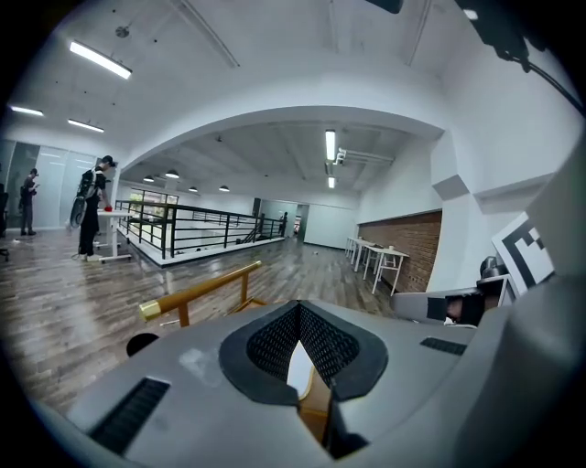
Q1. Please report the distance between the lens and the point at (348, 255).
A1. Around 5049 millimetres

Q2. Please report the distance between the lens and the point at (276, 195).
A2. Around 5734 millimetres

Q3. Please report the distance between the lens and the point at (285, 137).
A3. Around 3230 millimetres

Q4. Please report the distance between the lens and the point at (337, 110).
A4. Around 1046 millimetres

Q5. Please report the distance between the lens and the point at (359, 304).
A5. Around 1683 millimetres

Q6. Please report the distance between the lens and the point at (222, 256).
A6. Around 2858 millimetres

